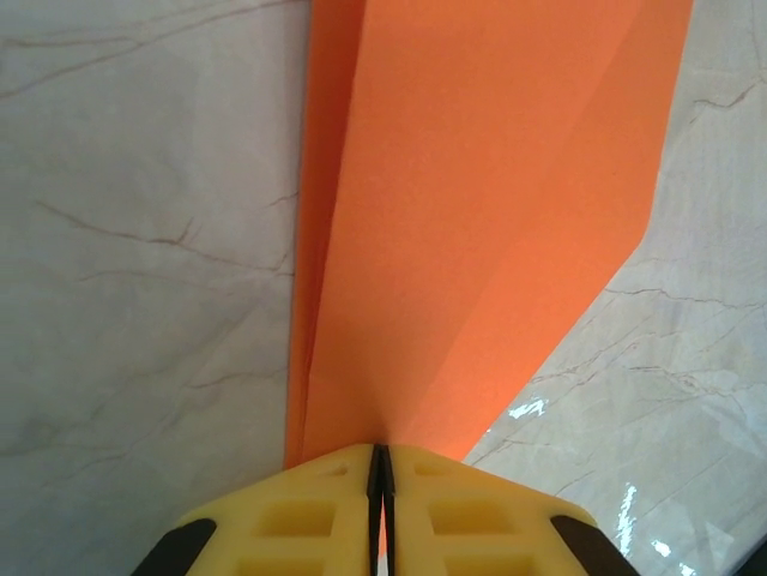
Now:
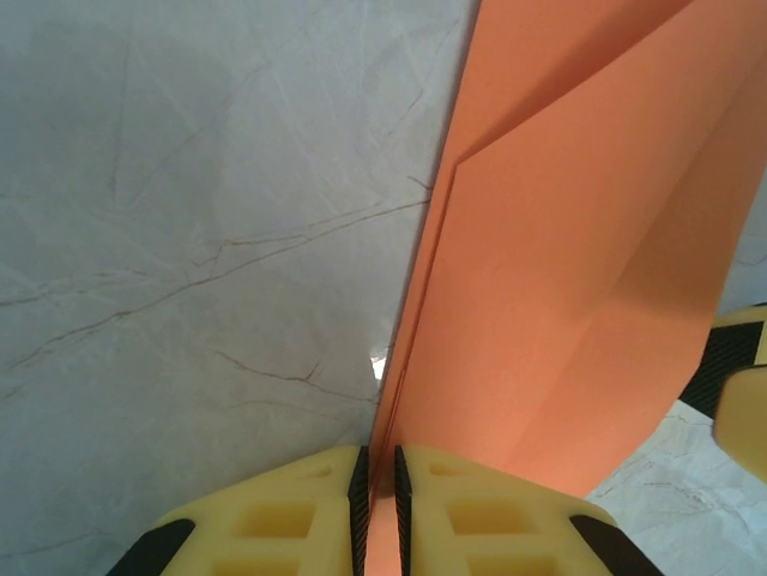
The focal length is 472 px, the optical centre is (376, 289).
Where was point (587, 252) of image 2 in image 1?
[523, 75]
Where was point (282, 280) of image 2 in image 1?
[112, 103]
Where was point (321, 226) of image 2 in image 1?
[154, 27]
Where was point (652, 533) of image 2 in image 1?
[645, 423]
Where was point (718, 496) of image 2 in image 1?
[711, 379]
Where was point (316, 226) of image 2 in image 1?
[147, 26]
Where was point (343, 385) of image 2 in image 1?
[232, 250]
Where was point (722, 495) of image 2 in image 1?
[715, 378]
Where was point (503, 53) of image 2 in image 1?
out of view
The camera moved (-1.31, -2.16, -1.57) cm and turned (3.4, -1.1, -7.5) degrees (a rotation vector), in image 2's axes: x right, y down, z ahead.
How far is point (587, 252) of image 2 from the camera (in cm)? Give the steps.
In image 1: (523, 75)
Lens distortion: small
Corrected for the turn = (523, 75) rotated by (-3.4, 1.1, 7.5) degrees = (554, 128)
Disparity in y = 128 - 252 = -124 px
Pixels from centre = 128 - 289 = -161 px
Depth = (focal length · move down - pixels from centre · move ahead) / disparity = (472 · (-2.16) - (-161) · (-1.57)) / (-124) = (-1019.52 - 252.77) / (-124) = -1272.29 / (-124) = 10.3 cm
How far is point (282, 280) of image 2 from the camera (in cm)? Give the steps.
In image 1: (112, 103)
Lens distortion: small
Corrected for the turn = (112, 103) rotated by (-3.4, 1.1, 7.5) degrees = (153, 105)
Disparity in y = 105 - 280 = -175 px
Pixels from centre = 105 - 289 = -184 px
Depth = (focal length · move down - pixels from centre · move ahead) / disparity = (472 · (-2.16) - (-184) · (-1.57)) / (-175) = (-1019.52 - 288.88) / (-175) = -1308.4 / (-175) = 7.5 cm
